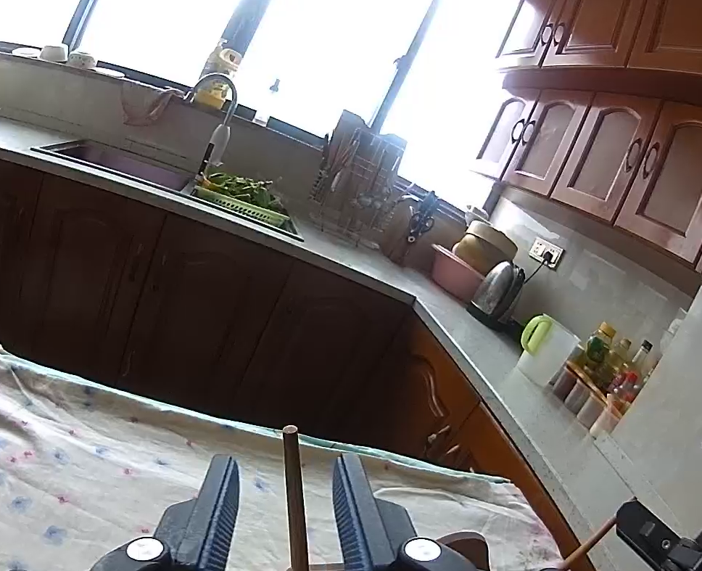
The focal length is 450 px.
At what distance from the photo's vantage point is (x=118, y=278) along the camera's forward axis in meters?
1.079

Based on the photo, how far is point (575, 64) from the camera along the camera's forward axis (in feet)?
3.811

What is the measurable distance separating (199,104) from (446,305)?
42.31 inches

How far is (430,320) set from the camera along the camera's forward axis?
1.171m

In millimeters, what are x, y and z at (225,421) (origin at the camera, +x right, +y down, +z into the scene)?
(-129, 140, 434)

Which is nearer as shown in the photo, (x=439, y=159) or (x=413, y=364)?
(x=413, y=364)

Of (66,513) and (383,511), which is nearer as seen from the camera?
(383,511)

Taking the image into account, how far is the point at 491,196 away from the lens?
205.1 cm

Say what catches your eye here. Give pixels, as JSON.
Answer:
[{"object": "wooden stick", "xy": [296, 531]}]

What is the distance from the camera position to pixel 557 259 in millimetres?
1576

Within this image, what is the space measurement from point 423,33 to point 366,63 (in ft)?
1.006

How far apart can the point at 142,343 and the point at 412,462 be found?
917 mm

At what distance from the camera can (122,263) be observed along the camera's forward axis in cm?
106.8

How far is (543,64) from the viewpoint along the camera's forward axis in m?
1.318

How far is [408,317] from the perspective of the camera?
1.267 metres

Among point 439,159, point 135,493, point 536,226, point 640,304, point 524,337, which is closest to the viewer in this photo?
point 135,493

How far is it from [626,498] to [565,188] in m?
0.893

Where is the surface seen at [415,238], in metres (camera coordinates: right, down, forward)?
(0.240, -0.176, 1.636)
